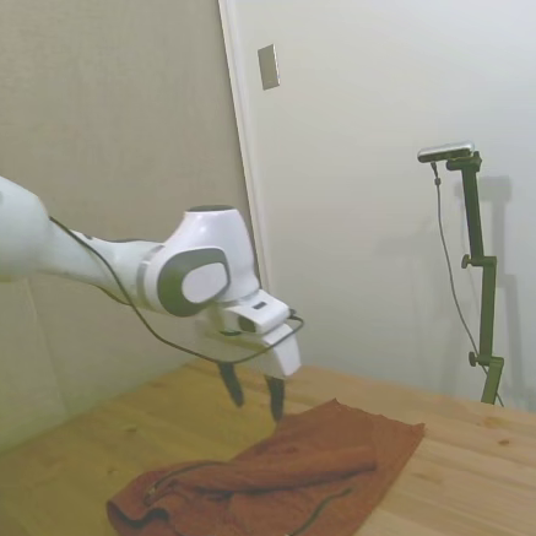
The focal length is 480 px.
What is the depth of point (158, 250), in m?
0.624
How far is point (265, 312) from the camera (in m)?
0.686
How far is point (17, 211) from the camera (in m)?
0.449
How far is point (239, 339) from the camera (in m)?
0.737
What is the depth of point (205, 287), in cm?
62.3
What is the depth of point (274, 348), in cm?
68.1
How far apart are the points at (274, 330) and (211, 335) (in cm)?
14.1
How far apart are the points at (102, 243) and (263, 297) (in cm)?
23.5
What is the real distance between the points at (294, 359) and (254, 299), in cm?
10.6
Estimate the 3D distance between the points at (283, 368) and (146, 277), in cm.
23.0
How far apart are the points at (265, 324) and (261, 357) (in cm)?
7.0
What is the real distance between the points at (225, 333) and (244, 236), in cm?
15.1
